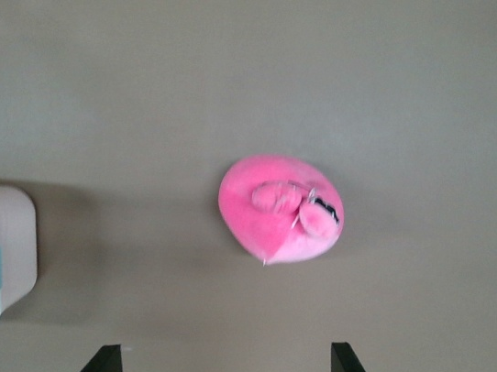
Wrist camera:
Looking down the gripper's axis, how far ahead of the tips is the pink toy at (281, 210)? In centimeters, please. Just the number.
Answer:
28.9
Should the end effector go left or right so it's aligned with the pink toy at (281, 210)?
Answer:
right
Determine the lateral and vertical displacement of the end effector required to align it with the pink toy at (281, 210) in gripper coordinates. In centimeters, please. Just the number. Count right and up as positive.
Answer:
[5.3, 4.0]
